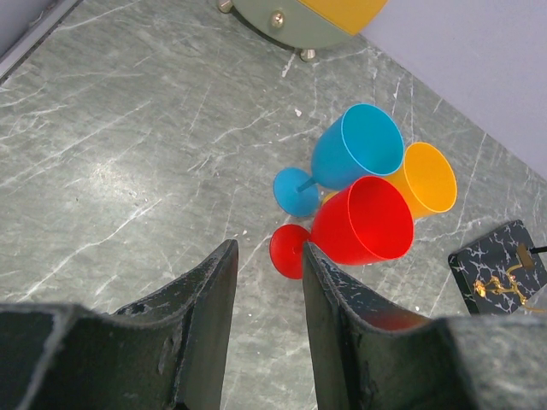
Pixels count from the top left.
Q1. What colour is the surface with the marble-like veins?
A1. Gray with pale veins

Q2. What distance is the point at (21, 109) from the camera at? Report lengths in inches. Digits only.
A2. 13.9

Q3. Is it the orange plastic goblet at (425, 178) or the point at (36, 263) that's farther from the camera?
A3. orange plastic goblet at (425, 178)

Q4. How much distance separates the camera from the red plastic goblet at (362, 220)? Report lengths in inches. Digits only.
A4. 14.9

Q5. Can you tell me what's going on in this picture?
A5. Dark gripper fingers hover over a gray marbled surface where blue, red and yellow plastic goblets lie on their sides, with a black patterned object off to the right.

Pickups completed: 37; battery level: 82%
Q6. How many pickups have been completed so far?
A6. 37 pickups have been completed so far.

